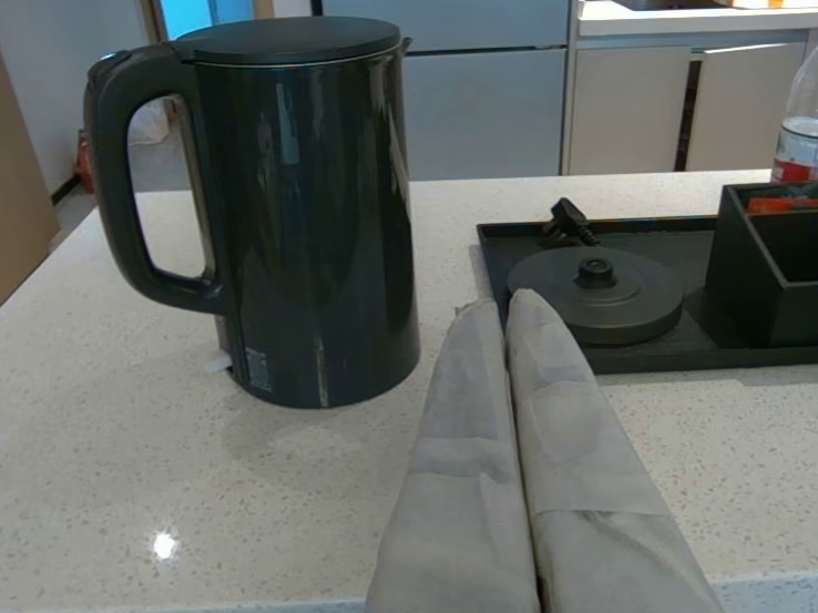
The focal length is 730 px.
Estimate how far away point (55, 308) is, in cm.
60.2
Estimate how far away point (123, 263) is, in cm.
40.9
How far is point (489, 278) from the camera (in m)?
0.633
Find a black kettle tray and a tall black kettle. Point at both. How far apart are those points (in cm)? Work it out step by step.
Black kettle tray: at (704, 345), depth ≈ 54.0 cm
Tall black kettle: at (285, 84), depth ≈ 37.8 cm
Difference across the image ≈ 30.9 cm
Depth difference = 54.0 - 37.8 = 16.2 cm
Total distance = sqrt(difference across the image^2 + depth difference^2) = sqrt(30.9^2 + 16.2^2) = 34.9 cm
